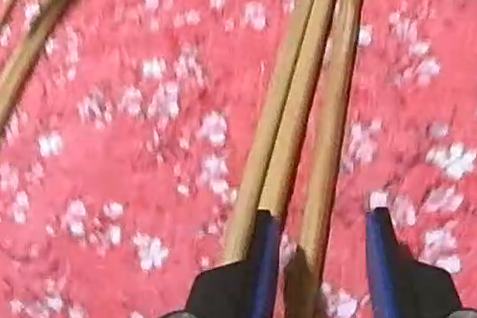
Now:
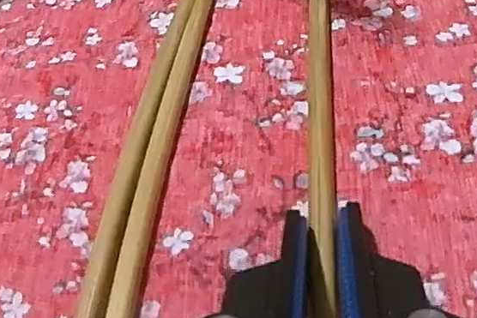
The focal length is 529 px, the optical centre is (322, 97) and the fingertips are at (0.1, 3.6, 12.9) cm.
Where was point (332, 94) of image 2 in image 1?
[456, 54]
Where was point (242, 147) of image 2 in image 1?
[376, 100]
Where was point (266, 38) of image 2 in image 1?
[390, 1]
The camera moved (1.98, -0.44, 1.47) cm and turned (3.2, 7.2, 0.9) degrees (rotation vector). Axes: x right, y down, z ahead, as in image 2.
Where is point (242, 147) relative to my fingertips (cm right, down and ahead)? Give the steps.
Match in image 1: (376, 100)
Lens distortion: small
Corrected for the turn = (376, 100) rotated by (-3.2, -7.2, -0.9) degrees = (310, 129)
Disparity in x = 310 − 242 = 68 px
Pixels from centre = 310 − 322 = -12 px
Depth = (focal length × move right − pixels from centre × move ahead) / disparity = (529 × 1.98 − (-12) × 1.47) / 68 = (1047.42 − (-17.64)) / 68 = 1065.06 / 68 = 15.7 cm
Right of the camera = (x − centre x) × depth / focal length = (242 − 322) × 15.7 / 529 = -2.4 cm
Down from the camera = (y − centre y) × depth / focal length = (147 − 97) × 15.7 / 529 = 1.5 cm
From the fingertips = (right, down, depth) − fingertips = (-2.4, 1.5, 15.7) − (0.1, 3.6, 12.9) = (-2.5, -2.1, 2.8) cm
Between the fingers? no
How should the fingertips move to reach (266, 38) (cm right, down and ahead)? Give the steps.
Match in image 1: (390, 1)
Lens distortion: small
Corrected for the turn = (390, 1) rotated by (-3.2, -7.2, -0.9) degrees = (322, 31)
Disparity in x = 322 − 266 = 56 px
Pixels from centre = 322 − 322 = 0 px
Depth = (focal length × move right − pixels from centre × move ahead) / disparity = (529 × 1.98 − 0 × 1.47) / 56 = (1047.42 − 0) / 56 = 1047.42 / 56 = 18.7 cm
Right of the camera = (x − centre x) × depth / focal length = (266 − 322) × 18.7 / 529 = -2.0 cm
Down from the camera = (y − centre y) × depth / focal length = (38 − 97) × 18.7 / 529 = -2.1 cm
From the fingertips = (right, down, depth) − fingertips = (-2.0, -2.1, 18.7) − (0.1, 3.6, 12.9) = (-2.1, -5.7, 5.8) cm
Between the fingers? no
